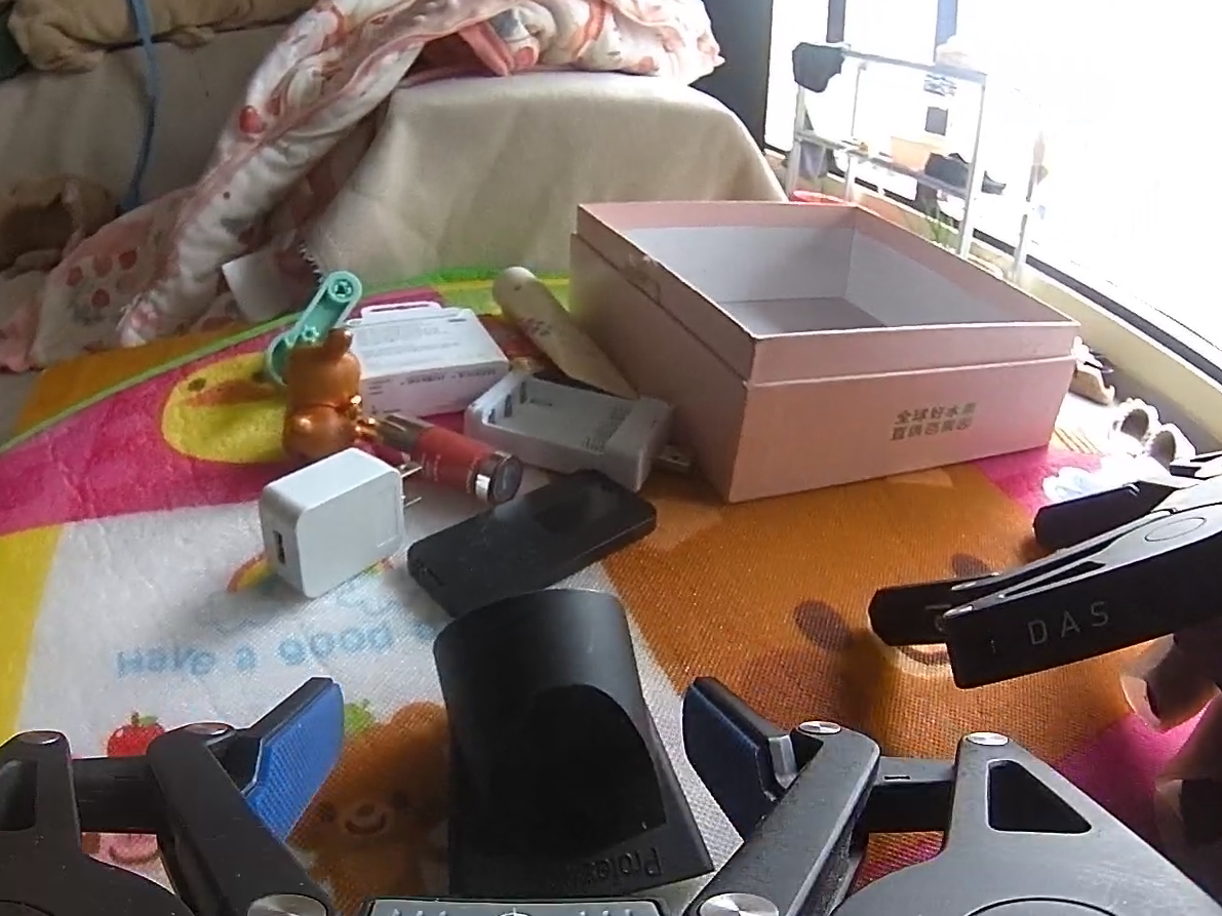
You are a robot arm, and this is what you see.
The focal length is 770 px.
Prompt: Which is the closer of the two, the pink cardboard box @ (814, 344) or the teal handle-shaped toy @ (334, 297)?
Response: pink cardboard box

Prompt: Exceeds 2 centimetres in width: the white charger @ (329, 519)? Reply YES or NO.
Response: YES

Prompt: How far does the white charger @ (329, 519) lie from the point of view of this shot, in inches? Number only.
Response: 9.0

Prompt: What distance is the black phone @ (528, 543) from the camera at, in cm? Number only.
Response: 25.4

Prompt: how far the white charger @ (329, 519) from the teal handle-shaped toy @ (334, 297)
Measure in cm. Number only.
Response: 17.3

